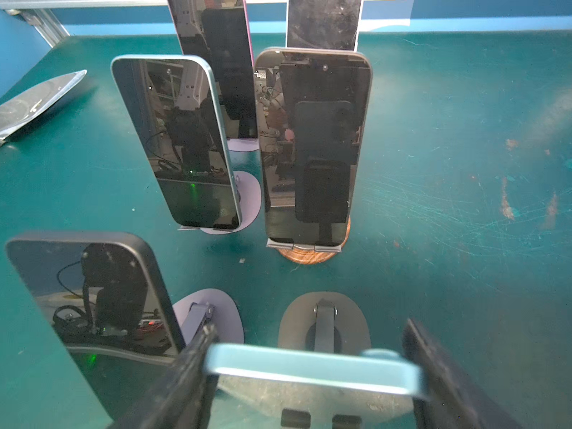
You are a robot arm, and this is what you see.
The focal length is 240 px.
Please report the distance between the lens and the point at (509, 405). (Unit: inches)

7.3 inches, roughly.

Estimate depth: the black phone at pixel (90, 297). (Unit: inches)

Approximately 5.1 inches.

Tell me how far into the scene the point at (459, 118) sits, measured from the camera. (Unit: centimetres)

Estimated at 31.9 centimetres.

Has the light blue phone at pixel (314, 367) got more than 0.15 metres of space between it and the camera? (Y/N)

N

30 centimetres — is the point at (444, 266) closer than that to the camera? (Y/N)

Y

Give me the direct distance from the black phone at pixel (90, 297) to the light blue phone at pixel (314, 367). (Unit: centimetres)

Around 12.1 centimetres, point to point.

